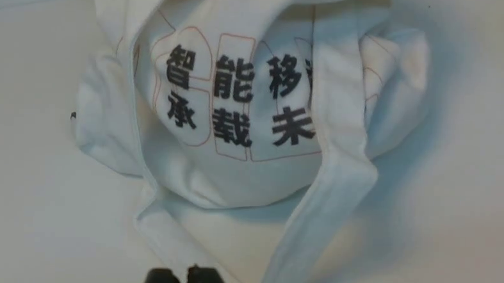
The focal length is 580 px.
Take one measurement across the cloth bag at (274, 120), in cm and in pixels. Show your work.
Physical span: about 18.7 cm
Edge pixels: (78, 104), (408, 132)
Span in the image = sqrt((408 - 78)^2 + (132 - 104)^2) = 331 px
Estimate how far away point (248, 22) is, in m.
0.24
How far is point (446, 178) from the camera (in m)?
0.33
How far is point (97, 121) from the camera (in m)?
0.35
